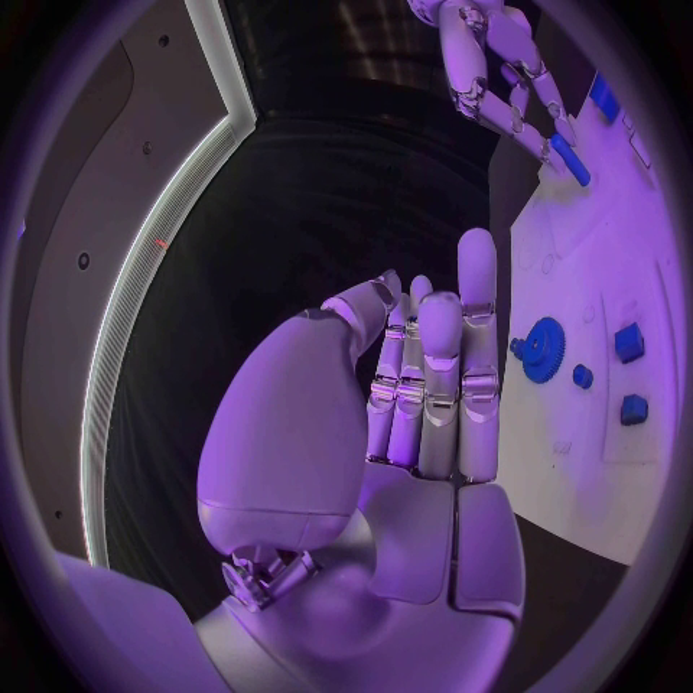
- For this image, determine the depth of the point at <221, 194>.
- Approximately 94.4 cm.
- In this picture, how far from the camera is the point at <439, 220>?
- Approximately 69.2 cm.
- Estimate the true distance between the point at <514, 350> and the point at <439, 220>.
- Approximately 65.0 cm.
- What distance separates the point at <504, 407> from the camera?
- Approximately 23.2 cm.
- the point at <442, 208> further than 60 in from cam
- No.
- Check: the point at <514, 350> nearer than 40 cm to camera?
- Yes.
